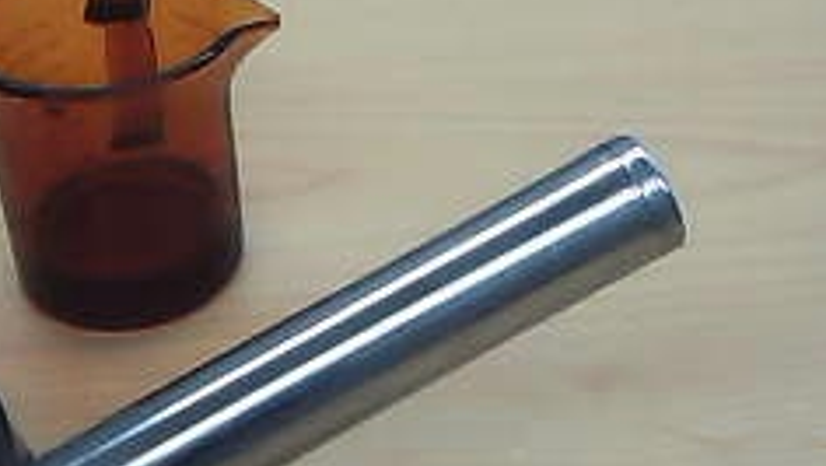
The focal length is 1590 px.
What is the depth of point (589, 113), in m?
0.393
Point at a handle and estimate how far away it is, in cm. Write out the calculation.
Pixel: (264, 401)
Opposite edges: (328, 298), (387, 405)
Size in pixels = sqrt((387 - 328)^2 + (405 - 298)^2) = 122 px
True size ≈ 1.7 cm
Distance = focal length * true size / size in pixels = 1590 * 1.7 / 122 = 22.2 cm
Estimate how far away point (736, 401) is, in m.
0.308
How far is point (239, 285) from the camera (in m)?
0.345
